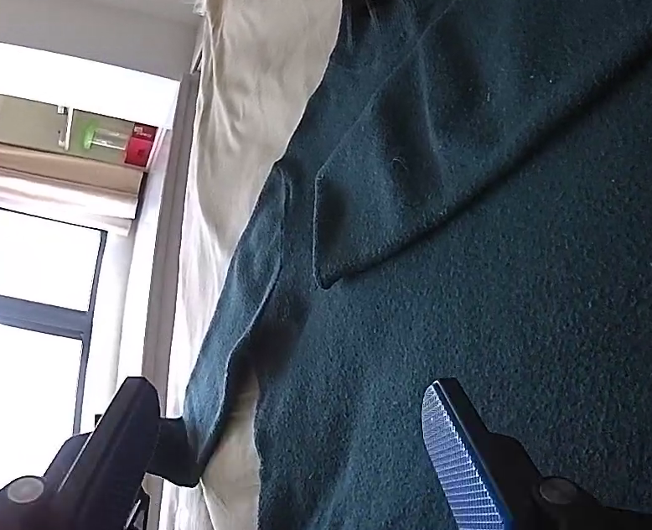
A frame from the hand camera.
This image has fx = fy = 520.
Query: i need the depth for the spot at pixel column 52, row 440
[A] 14 ft
[B] 7 ft
[C] 3 ft
[D] 30 ft
Result: B
Query: the depth at the spot at pixel column 2, row 77?
[A] 3 ft
[B] 12 ft
[C] 22 ft
[D] 6 ft
Result: D
Query: What's the spatial distance between the spot at pixel column 2, row 77 and the spot at pixel column 52, row 440?
[A] 6 ft
[B] 12 ft
[C] 3 ft
[D] 25 ft
Result: A
Query: Find the real distance, not the image one, between the spot at pixel column 176, row 350 and the spot at pixel column 117, row 425.
[A] 1 ft
[B] 2 ft
[C] 4 ft
Result: B
Query: Depth check: is the spot at pixel column 585, row 215 in front of the spot at pixel column 33, row 3 from the camera's point of view?
[A] Yes
[B] No
Result: A
Query: camera to the spot at pixel column 25, row 65 distance pls
[A] 6 ft
[B] 3 ft
Result: A
Query: Pick the farther one: the spot at pixel column 117, row 425 or the spot at pixel column 176, row 350.
[A] the spot at pixel column 176, row 350
[B] the spot at pixel column 117, row 425
Result: A
